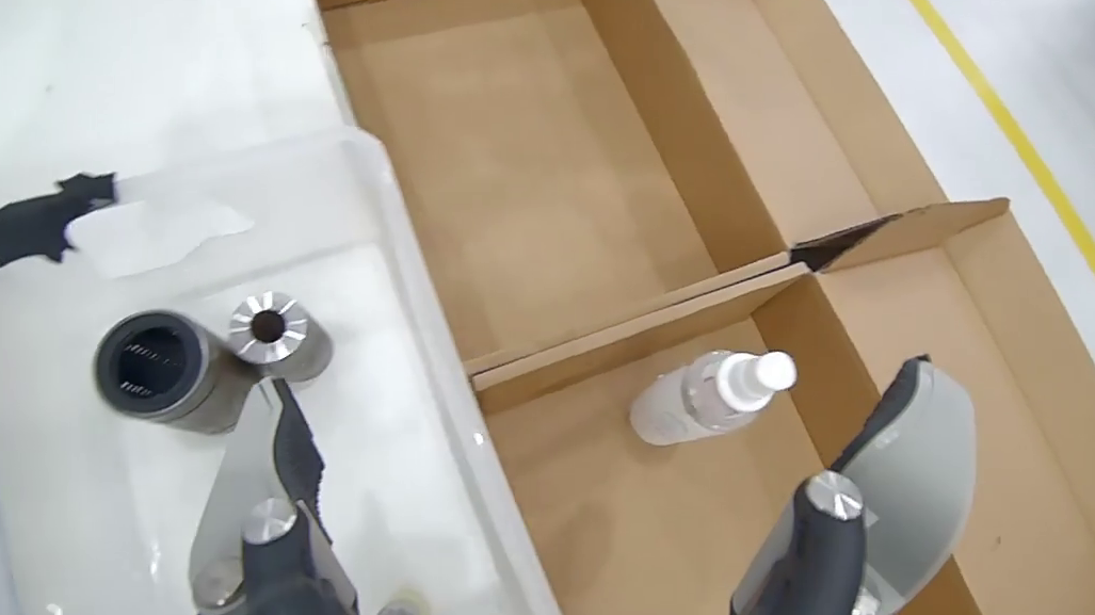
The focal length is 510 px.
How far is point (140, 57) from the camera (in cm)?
33.9
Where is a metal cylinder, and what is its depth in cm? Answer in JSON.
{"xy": [158, 367], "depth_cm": 25.2}
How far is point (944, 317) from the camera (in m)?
0.37
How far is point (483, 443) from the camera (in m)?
0.22
